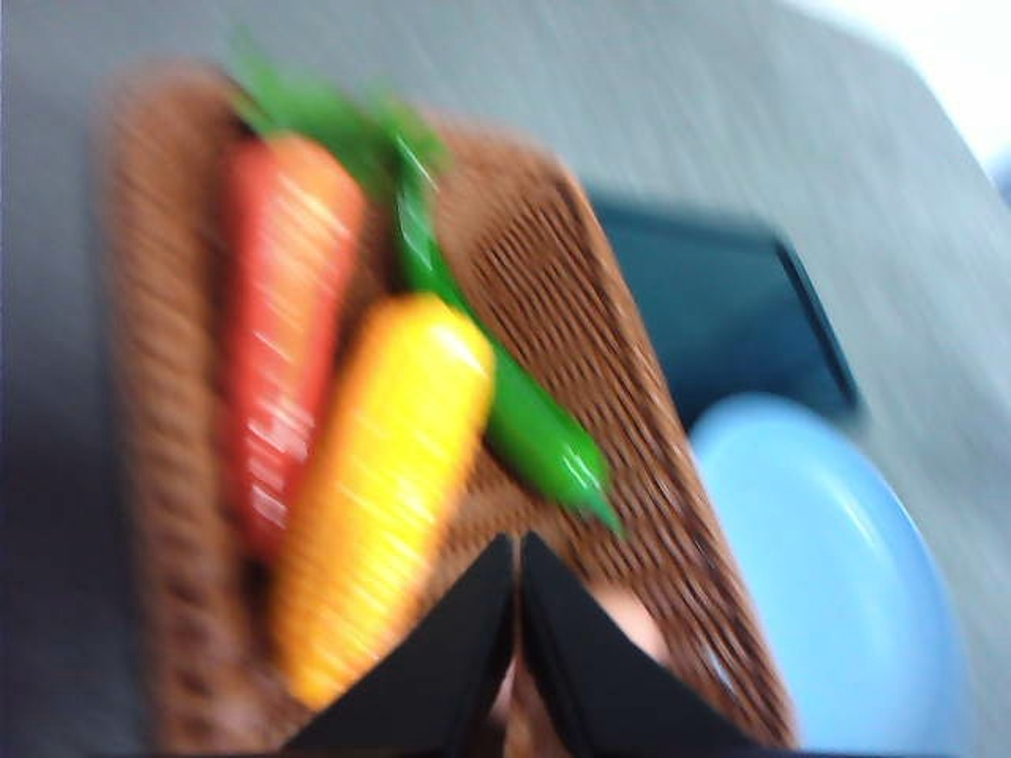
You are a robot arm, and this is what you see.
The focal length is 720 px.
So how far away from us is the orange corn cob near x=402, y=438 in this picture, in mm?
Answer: I'd estimate 233 mm.
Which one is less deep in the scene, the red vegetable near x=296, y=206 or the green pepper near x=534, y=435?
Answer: The red vegetable is closer.
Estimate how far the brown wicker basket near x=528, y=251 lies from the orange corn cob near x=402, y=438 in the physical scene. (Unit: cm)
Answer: Straight line: 14.2 cm.
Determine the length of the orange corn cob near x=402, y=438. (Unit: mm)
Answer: Maybe 136 mm.
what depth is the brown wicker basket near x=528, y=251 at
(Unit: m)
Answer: It's 0.342 m away.
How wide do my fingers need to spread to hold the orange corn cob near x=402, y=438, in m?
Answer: 0.048 m or so.
